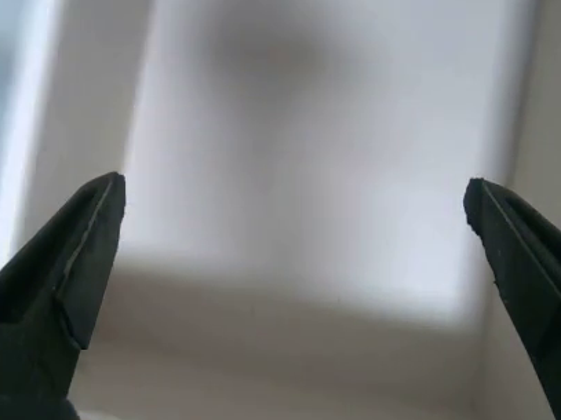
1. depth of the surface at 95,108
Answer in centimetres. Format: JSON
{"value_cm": 31.6}
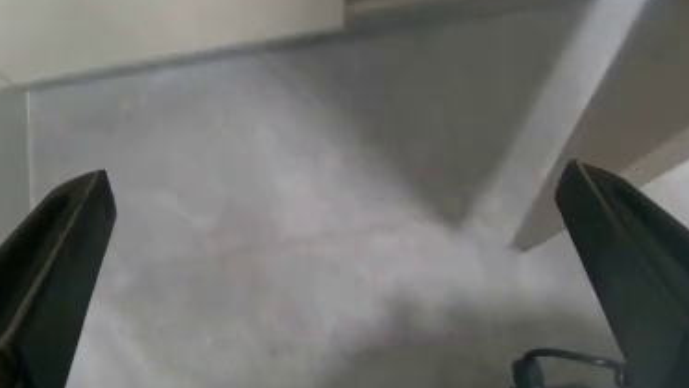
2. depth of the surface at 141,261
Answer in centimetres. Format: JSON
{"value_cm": 71.4}
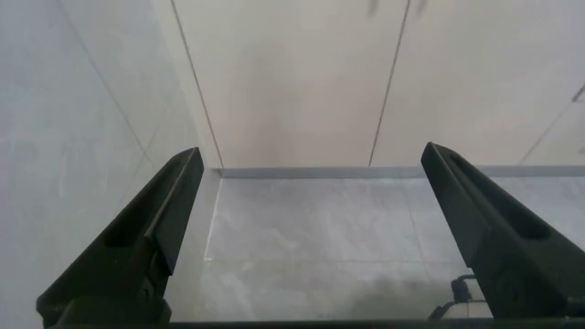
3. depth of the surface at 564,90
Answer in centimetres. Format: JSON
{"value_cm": 63.2}
